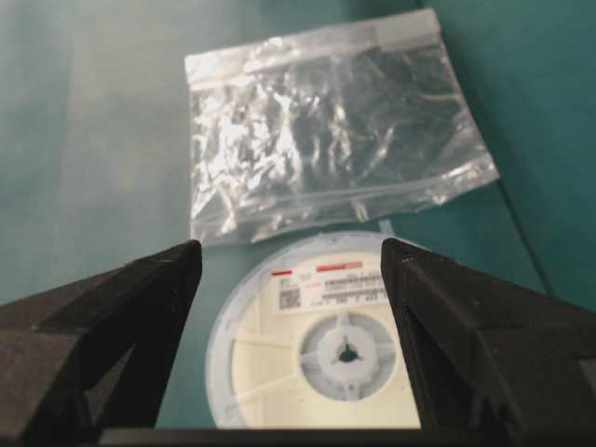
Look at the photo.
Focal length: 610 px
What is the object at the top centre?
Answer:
It is a clear plastic bag.
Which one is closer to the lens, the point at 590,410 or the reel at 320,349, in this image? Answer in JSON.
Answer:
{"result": "point at 590,410"}
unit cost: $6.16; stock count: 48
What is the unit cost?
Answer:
$6.16
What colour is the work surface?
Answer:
The work surface is dark teal green.
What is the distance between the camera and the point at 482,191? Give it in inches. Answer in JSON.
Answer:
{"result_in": 16.5}
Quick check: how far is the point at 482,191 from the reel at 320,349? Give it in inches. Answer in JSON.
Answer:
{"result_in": 6.4}
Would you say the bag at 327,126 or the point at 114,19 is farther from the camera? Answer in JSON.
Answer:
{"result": "point at 114,19"}
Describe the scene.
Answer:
A clear, wrinkled plastic bag lies flat on a teal surface, with a pale round reel just below it. The reel has a printed label and a hub in the middle. Two dark gripper fingers reach in from the lower left and lower right.
